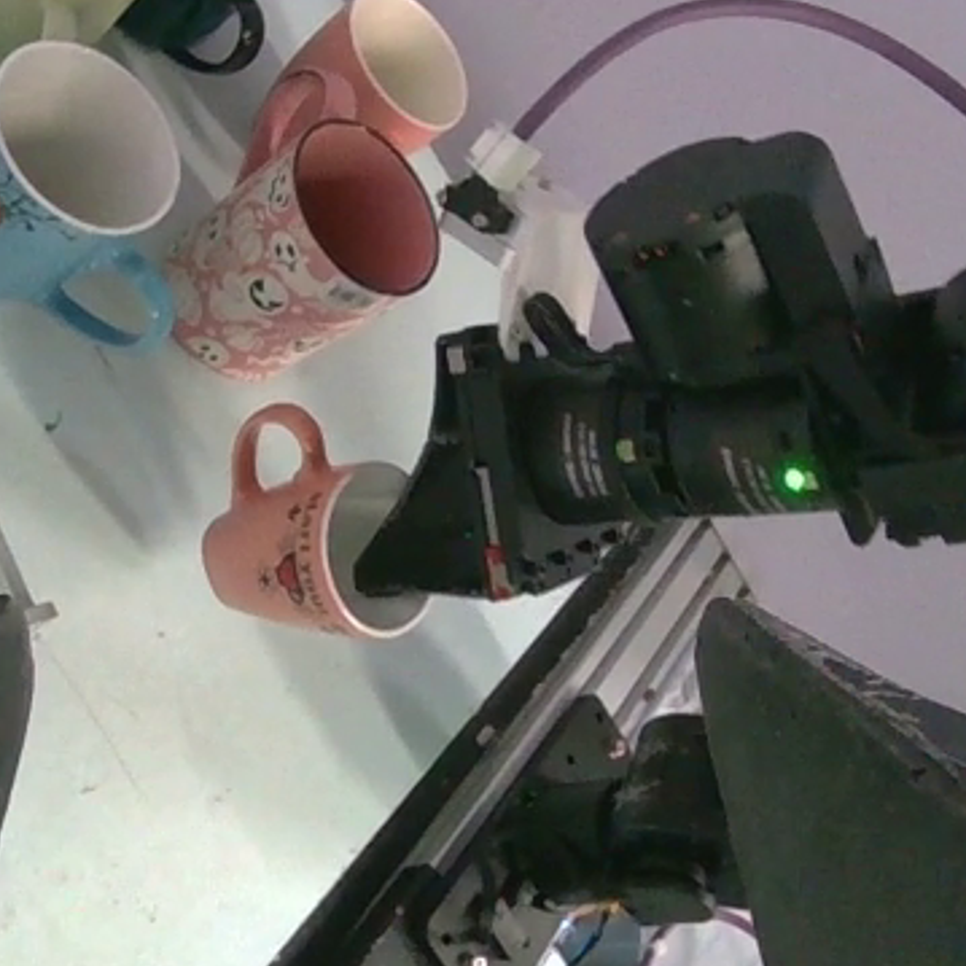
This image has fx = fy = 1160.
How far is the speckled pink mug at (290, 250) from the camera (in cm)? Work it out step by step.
True size: about 8.2 cm
Endpoints: (246, 178), (343, 334)
Apparent size = sqrt((343 - 246)^2 + (334 - 178)^2) = 184 px
Depth = focal length * true size / apparent size = 1160 * 8.2 / 184 = 51.7 cm
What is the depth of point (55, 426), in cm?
52.1
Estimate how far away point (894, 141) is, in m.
0.659
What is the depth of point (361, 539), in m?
0.477
